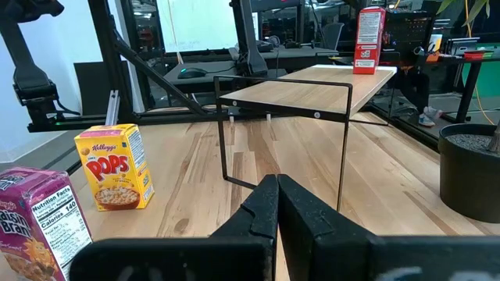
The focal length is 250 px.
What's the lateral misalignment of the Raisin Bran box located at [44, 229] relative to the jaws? It's 20.3 centimeters left.
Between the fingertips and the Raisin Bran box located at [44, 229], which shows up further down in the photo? In the photo, the Raisin Bran box located at [44, 229] appears further down.
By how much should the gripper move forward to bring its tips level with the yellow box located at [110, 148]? It's 22.1 centimeters.
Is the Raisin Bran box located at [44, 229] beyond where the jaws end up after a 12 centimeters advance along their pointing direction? no
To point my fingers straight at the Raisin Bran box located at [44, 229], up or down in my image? Down, in its own frame.
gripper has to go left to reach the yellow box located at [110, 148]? yes
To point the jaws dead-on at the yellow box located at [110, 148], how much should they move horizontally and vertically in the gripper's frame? You'd move 20.7 centimeters left and 7.4 centimeters down.
